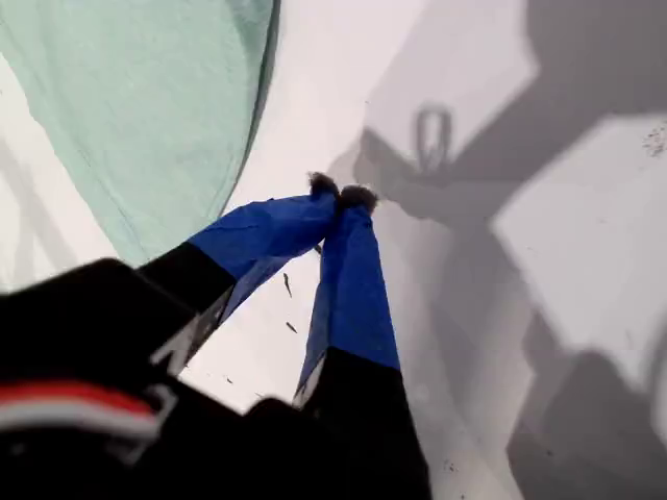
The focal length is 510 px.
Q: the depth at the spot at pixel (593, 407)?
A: Maybe 136 mm.
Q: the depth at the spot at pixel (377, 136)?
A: Close to 146 mm.
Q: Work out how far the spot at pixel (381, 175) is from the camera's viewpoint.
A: It's about 151 mm away.
